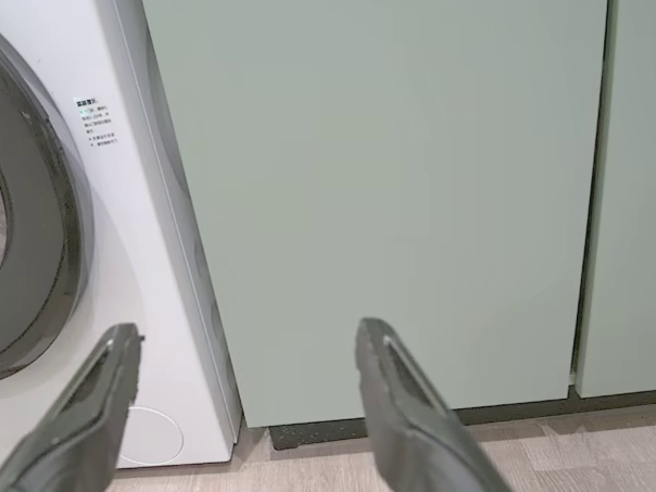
Q: Need the closer of the spot at <522, 420> and the spot at <45, 41> to the camera.
A: The spot at <45, 41>
Q: Need the closer of the spot at <512, 352> and the spot at <458, 26> to the camera.
A: The spot at <458, 26>
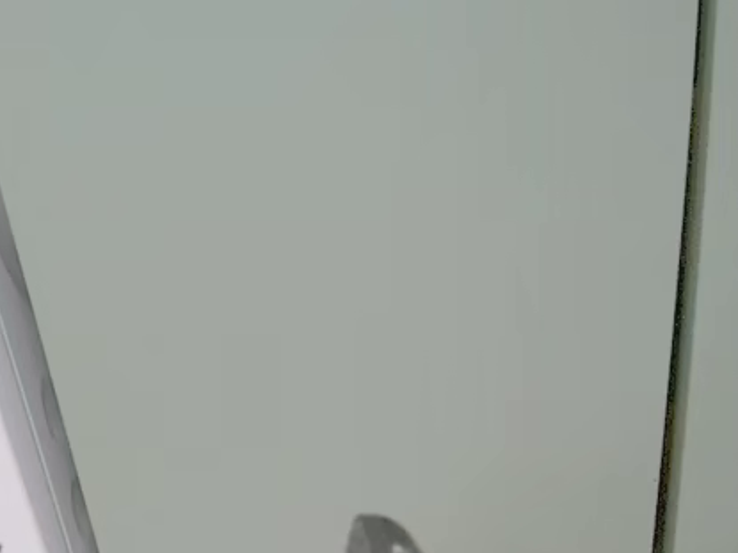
Q: Need the closer of the spot at <242, 50> and the spot at <637, 360> to the camera.
A: The spot at <242, 50>
Q: Need the closer of the spot at <198, 187> and the spot at <585, 365> to the camera.
A: The spot at <198, 187>
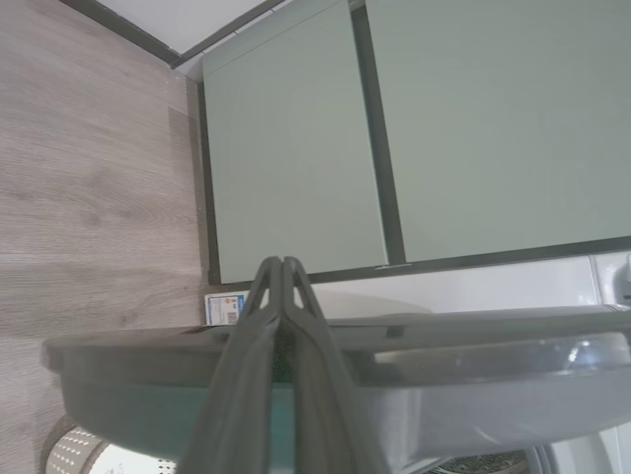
Q: Need the closer of the spot at <593, 243> and the spot at <37, 124> to the camera.
A: The spot at <593, 243>
Q: Need the closer of the spot at <397, 182> and the spot at <216, 156> to the camera.
A: The spot at <397, 182>
